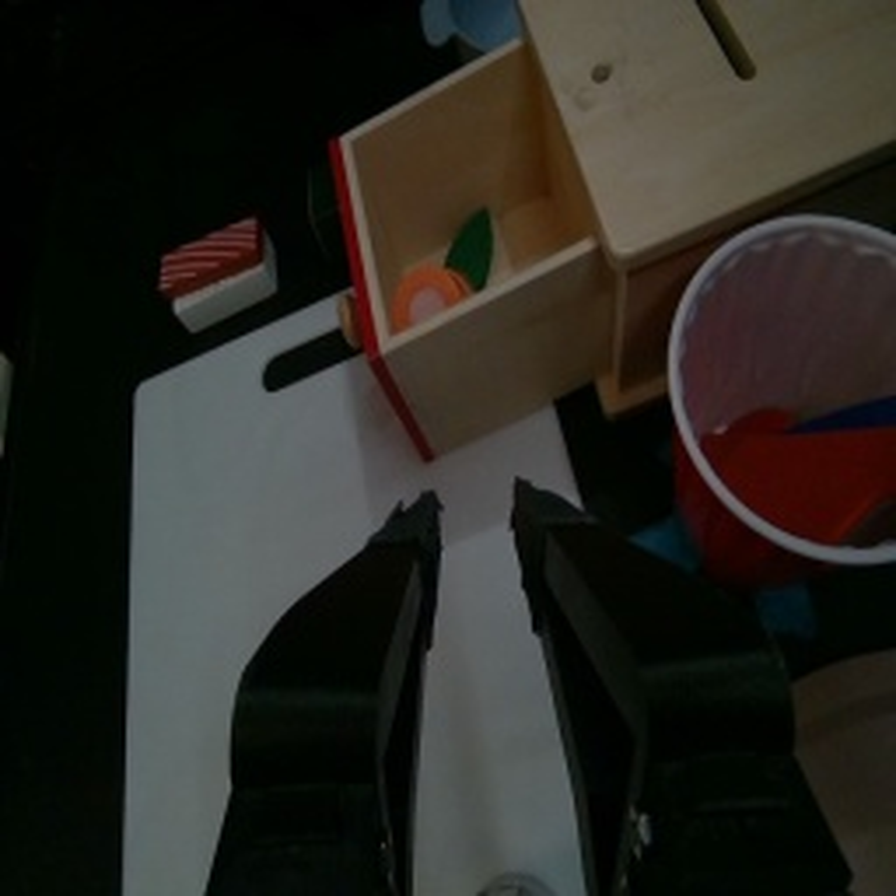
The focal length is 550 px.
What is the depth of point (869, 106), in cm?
20.5
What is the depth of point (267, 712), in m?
0.072
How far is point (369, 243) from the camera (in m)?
0.263
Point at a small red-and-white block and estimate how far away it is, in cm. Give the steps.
Location: (225, 271)
Edge pixels: (173, 297), (270, 248)
Size in pixels = √((270 − 173)² + (297 − 248)²) = 109 px
Actual size ≈ 7.4 cm
Depth = focal length × actual size / size in pixels = 550 × 7.4 / 109 = 37.3 cm
